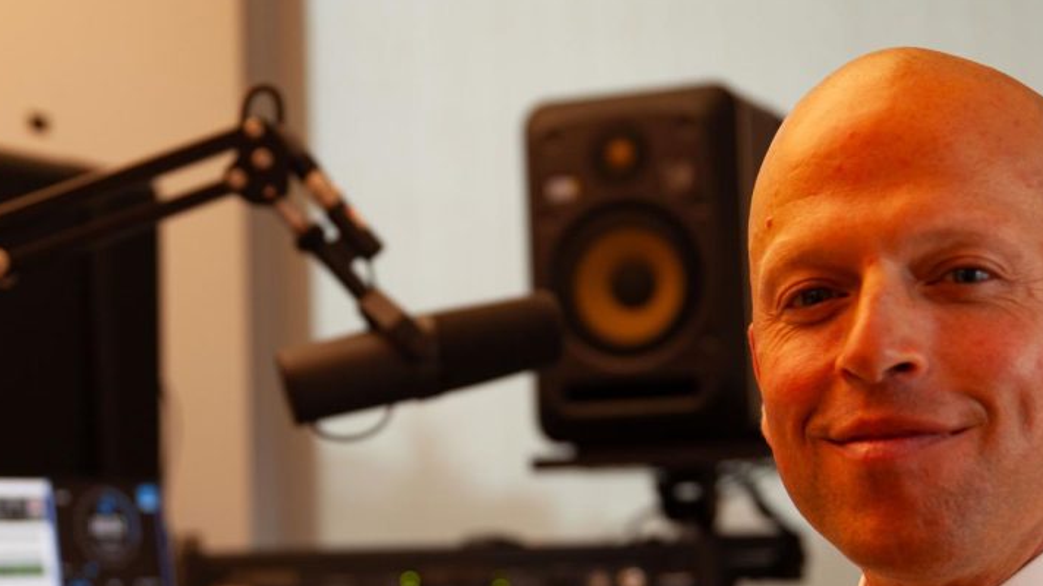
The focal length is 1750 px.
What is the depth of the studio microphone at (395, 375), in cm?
140.1
